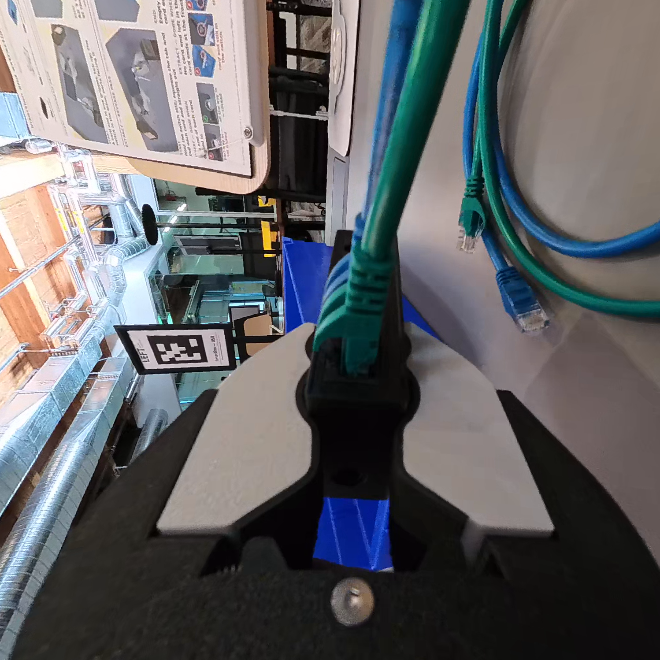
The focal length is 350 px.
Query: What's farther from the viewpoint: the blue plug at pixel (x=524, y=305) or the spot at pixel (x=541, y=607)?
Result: the blue plug at pixel (x=524, y=305)
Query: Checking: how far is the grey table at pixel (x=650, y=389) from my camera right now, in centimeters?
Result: 11.3 centimetres
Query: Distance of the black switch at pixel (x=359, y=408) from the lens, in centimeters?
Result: 8.2 centimetres
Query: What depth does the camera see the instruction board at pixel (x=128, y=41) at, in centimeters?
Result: 47.5 centimetres
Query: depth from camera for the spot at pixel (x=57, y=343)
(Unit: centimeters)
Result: 432.8 centimetres
